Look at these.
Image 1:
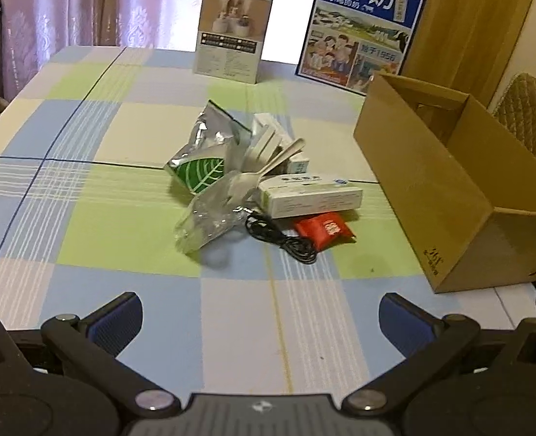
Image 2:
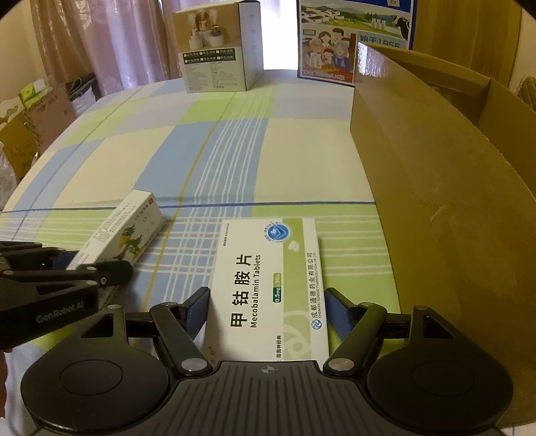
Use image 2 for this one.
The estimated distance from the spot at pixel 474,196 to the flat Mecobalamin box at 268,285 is 4.4 in.
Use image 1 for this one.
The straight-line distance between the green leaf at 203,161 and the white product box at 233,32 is 13.8 in.
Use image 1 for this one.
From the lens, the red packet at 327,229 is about 15.7 in away.
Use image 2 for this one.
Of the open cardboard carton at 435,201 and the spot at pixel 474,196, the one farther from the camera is the open cardboard carton at 435,201.
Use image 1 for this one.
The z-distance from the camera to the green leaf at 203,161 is 16.1 in.
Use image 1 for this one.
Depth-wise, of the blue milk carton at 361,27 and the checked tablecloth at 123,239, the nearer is the checked tablecloth.
